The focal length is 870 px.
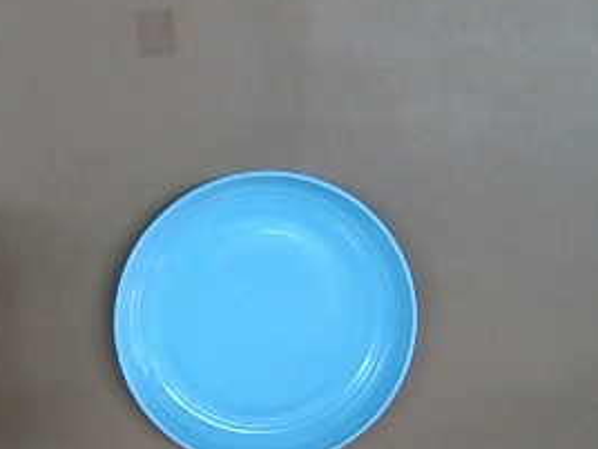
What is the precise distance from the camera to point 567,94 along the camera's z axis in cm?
61.2

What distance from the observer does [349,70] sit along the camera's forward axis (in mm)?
585

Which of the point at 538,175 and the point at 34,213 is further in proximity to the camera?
the point at 538,175

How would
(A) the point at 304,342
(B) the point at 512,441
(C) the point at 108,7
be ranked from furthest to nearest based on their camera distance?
(B) the point at 512,441 > (A) the point at 304,342 > (C) the point at 108,7

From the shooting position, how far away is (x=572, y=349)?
0.630 meters

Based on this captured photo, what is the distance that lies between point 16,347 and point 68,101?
0.168m

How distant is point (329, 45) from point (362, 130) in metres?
0.060

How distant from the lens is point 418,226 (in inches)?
23.73

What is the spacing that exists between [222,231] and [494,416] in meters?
0.234

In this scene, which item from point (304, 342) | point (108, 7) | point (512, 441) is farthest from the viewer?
point (512, 441)

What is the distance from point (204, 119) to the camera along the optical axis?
571 mm

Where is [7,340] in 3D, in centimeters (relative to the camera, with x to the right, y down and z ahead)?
(-19.6, 7.8, 56.1)

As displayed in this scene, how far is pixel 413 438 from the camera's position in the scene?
61.7cm

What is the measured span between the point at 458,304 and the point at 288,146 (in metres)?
0.160

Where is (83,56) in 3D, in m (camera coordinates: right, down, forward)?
(-0.140, -0.109, 0.553)

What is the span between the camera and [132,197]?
567 millimetres

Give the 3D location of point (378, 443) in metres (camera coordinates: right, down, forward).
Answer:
(0.054, 0.153, 0.612)

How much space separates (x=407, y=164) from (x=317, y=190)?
2.68 inches

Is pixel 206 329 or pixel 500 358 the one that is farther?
pixel 500 358

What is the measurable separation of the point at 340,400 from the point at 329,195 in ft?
0.460

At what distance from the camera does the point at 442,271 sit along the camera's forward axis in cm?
60.9

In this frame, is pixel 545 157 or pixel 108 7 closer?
pixel 108 7

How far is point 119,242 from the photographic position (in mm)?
568
